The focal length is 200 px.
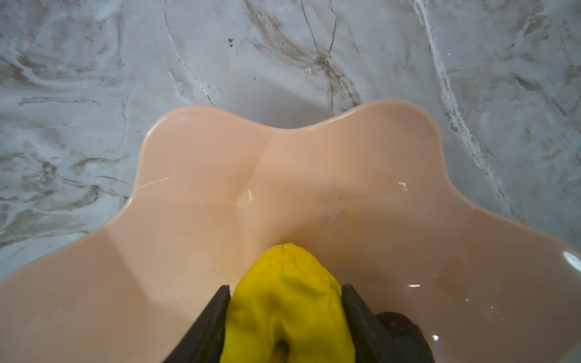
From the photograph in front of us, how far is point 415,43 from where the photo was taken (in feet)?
0.540

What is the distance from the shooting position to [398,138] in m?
0.088

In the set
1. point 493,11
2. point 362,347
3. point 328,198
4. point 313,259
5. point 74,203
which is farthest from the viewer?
point 493,11

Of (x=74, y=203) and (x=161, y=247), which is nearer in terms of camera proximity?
(x=161, y=247)

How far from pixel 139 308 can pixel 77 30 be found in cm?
19.6

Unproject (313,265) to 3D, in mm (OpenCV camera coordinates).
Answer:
(12, 37, 93)

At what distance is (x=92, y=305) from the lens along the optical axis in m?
0.093

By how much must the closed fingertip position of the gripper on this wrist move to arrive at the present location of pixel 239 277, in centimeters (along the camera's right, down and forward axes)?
(-2.9, 0.9, 3.5)

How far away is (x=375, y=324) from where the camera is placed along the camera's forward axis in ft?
0.227

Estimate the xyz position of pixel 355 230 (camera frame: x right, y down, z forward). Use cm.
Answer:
(4.3, 3.0, 12.5)

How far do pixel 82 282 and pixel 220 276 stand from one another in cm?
6.3

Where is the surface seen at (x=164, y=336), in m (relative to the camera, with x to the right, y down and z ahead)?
(-0.068, 0.083, 0.114)

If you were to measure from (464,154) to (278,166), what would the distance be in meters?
0.149

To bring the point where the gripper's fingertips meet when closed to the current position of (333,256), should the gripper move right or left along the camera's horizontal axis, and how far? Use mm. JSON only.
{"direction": "right", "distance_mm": 31}

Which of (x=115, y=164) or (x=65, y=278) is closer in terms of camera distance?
(x=65, y=278)

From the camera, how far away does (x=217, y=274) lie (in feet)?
0.412

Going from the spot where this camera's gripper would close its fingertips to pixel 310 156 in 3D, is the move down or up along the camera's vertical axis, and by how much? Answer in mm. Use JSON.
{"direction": "up", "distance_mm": 61}

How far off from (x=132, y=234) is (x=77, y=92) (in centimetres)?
13.0

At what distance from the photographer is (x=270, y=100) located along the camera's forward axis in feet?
0.509

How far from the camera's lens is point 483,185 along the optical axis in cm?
15.4

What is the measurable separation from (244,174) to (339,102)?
97 mm

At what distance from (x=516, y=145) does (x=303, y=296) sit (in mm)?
202

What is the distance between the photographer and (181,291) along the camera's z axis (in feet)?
0.385

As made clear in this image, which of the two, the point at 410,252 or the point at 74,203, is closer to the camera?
the point at 410,252

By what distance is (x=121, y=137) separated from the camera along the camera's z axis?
148 mm

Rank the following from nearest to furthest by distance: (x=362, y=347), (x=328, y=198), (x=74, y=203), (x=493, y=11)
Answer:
(x=362, y=347), (x=328, y=198), (x=74, y=203), (x=493, y=11)

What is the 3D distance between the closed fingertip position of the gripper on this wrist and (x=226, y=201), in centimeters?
5.2
